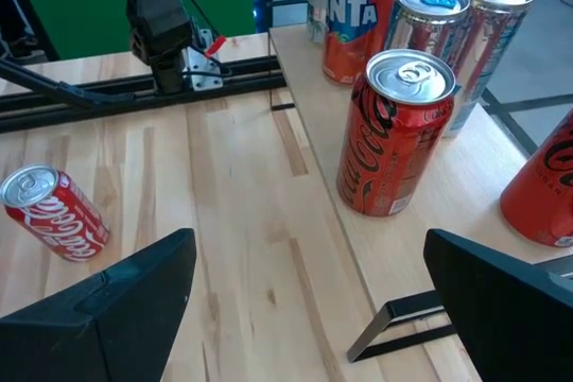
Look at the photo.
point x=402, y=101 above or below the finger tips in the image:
above
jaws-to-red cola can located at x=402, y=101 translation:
0.06 m to the right, 0.03 m up, 0.10 m forward
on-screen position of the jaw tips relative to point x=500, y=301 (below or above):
above
